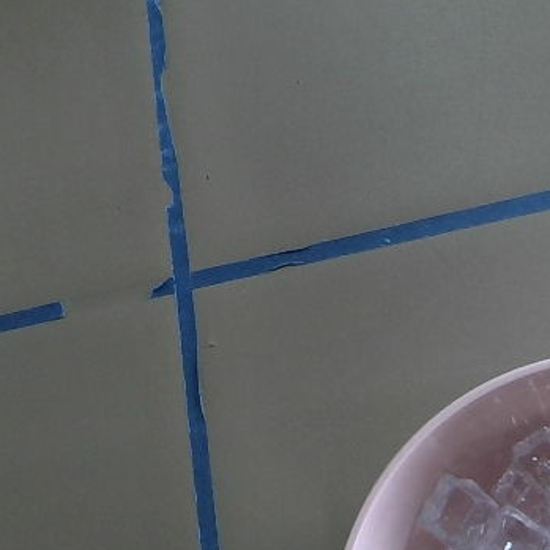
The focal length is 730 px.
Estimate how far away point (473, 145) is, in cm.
38.4
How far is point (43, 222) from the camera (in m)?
0.43
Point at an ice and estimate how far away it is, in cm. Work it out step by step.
Pixel: (457, 509)
Endpoints: (438, 537), (475, 483)
Span in pixels = sqrt((475 - 438)^2 + (537 - 483)^2) = 65 px
Actual span: about 2.8 cm
Depth = focal length * actual span / span in pixels = 730 * 2.8 / 65 = 31.4 cm
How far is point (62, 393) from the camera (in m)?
0.40
